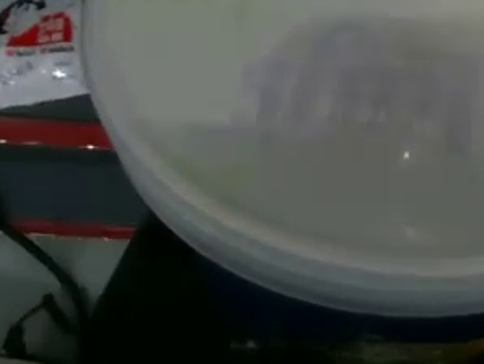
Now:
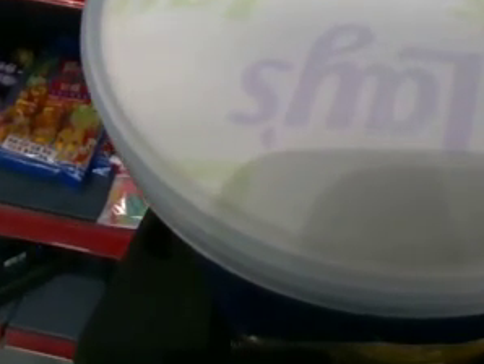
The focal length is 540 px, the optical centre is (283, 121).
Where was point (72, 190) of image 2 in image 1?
out of view
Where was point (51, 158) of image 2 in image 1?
out of view
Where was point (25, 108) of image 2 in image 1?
out of view
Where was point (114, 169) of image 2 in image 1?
out of view
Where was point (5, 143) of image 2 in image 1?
out of view
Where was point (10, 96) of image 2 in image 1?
out of view
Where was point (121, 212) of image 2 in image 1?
out of view
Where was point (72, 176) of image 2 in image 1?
out of view
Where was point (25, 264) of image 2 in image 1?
out of view
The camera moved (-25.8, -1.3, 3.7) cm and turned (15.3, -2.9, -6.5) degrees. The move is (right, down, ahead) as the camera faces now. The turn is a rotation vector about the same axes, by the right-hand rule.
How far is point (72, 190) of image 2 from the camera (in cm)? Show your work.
Same point in image 1: out of view, so can't triangulate
Depth ≈ 69.9 cm
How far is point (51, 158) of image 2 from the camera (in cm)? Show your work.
Same point in image 1: out of view, so can't triangulate
Depth ≈ 69.9 cm
